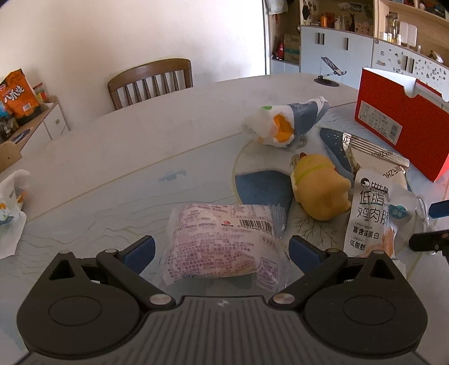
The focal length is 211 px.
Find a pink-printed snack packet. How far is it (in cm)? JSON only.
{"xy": [221, 241], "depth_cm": 12.5}
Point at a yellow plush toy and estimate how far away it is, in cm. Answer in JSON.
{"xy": [319, 188], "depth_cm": 15.5}
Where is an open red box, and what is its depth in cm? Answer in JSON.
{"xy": [398, 126], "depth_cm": 23.7}
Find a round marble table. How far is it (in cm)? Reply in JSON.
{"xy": [126, 156], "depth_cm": 28.9}
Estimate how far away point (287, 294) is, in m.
0.061
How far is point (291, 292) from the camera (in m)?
0.062
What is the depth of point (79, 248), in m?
0.174
